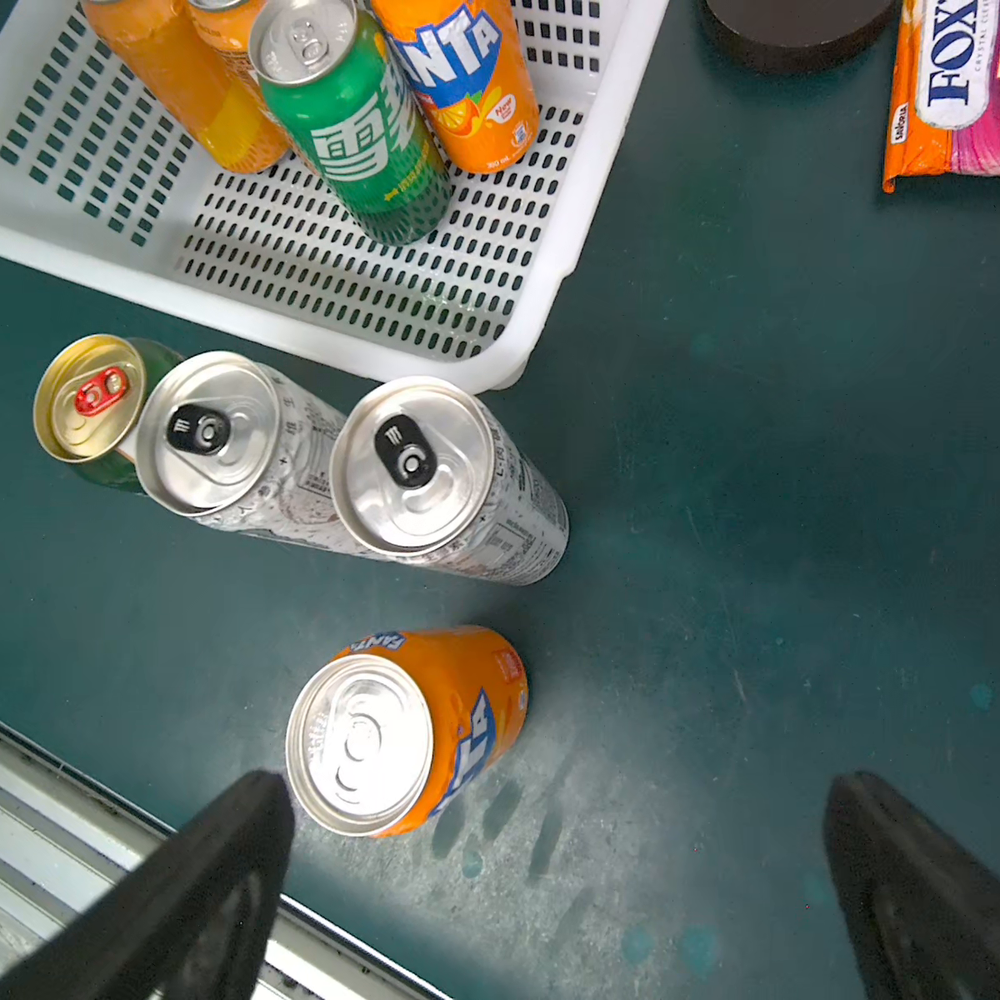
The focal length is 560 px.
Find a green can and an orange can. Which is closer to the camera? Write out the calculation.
Green can: pixel (338, 98), depth ≈ 26.1 cm
Orange can: pixel (410, 713), depth ≈ 19.1 cm
Comparison: 19.1 < 26.1
Closer: orange can
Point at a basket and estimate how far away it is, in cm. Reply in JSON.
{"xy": [72, 182], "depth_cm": 33.9}
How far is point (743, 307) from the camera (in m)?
0.326
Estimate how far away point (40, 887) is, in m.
0.318
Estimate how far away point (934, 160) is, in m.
0.305
